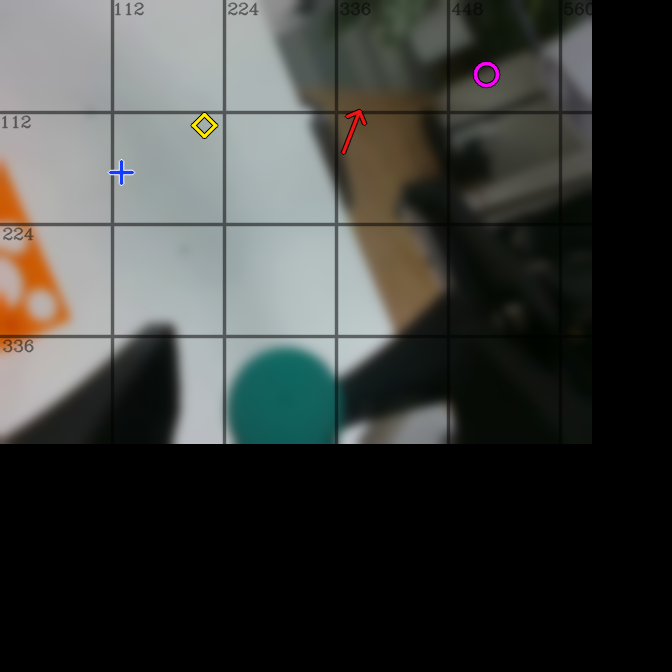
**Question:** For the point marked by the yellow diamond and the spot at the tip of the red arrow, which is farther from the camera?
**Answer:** Checking the point marked by the yellow diamond against the spot at the tip of the red arrow, the farther from the camera turns out to be the spot at the tip of the red arrow.

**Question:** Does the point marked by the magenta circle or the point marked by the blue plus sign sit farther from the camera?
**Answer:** Comparing the point marked by the magenta circle with the point marked by the blue plus sign, the object at greater depth is the point marked by the magenta circle.

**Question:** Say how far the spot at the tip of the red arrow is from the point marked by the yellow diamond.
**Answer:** The distance of the spot at the tip of the red arrow from the point marked by the yellow diamond is about 113.9 inches.

